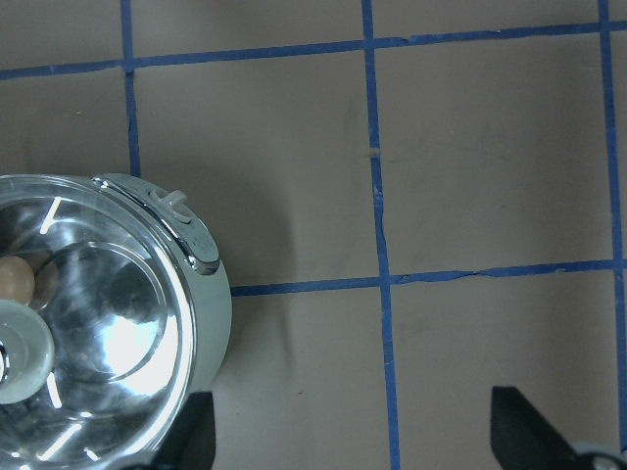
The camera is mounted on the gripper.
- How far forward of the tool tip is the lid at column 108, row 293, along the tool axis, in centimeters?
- Roughly 26.0 cm.
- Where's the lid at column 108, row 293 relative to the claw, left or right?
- Easy: left.
